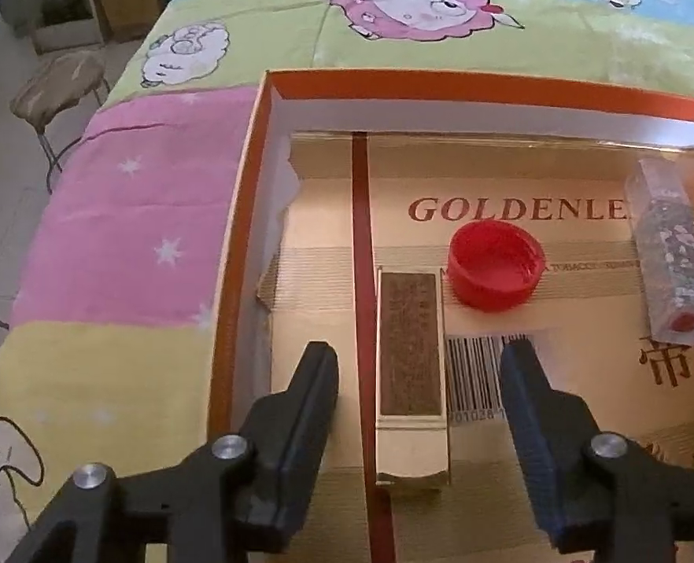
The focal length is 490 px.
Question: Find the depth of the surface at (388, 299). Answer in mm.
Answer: It's roughly 128 millimetres from the lens.

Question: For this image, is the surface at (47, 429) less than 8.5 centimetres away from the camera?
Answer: No

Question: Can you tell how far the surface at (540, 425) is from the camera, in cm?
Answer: It's about 8.5 centimetres away.

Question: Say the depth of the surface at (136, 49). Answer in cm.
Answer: 142.4 centimetres, roughly.

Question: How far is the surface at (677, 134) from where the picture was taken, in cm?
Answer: Roughly 18.7 centimetres from the viewpoint.

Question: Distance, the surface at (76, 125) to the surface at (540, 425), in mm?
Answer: About 1457 millimetres, straight-line.

